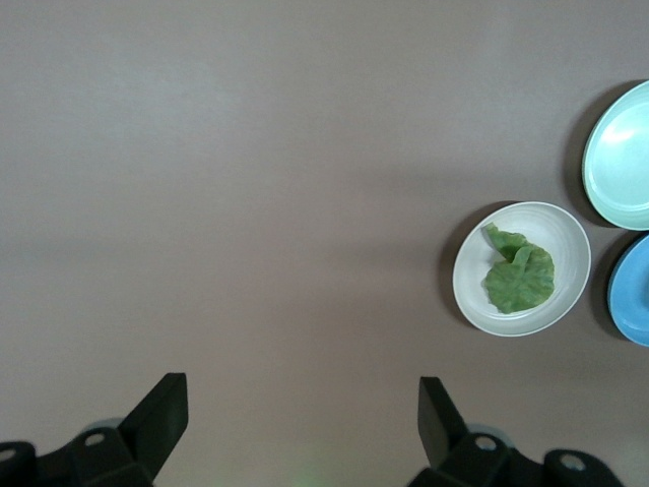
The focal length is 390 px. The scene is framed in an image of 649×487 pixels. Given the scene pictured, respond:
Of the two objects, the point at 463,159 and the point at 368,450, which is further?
the point at 368,450

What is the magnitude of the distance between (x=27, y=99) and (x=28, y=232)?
0.168 meters

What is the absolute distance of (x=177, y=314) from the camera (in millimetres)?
560

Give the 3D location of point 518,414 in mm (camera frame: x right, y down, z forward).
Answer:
(320, 281, 638)

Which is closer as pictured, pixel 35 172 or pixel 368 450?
pixel 35 172

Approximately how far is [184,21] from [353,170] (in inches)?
10.57

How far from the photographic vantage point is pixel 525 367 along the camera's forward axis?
61.6cm

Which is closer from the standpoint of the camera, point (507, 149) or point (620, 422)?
point (507, 149)

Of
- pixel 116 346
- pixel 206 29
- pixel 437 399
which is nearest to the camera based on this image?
pixel 437 399

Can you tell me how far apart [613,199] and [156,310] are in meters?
0.663

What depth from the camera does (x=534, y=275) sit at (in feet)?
1.841

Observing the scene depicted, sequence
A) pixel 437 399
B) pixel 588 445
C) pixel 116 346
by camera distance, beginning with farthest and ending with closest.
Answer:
pixel 588 445 > pixel 116 346 > pixel 437 399

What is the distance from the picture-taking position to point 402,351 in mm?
595

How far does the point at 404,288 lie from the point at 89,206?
441 mm

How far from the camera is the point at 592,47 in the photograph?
49.9cm

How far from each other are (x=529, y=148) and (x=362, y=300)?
1.015 feet

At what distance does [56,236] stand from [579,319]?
76.5cm

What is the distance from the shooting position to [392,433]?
0.633m

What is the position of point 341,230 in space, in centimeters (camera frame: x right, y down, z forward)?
(2.4, -1.8, 54.1)

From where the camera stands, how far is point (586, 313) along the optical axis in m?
0.598

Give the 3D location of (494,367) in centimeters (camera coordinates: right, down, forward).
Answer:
(26.7, 19.5, 61.2)

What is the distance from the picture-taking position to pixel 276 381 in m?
0.596

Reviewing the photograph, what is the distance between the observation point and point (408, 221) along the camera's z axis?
21.39 inches
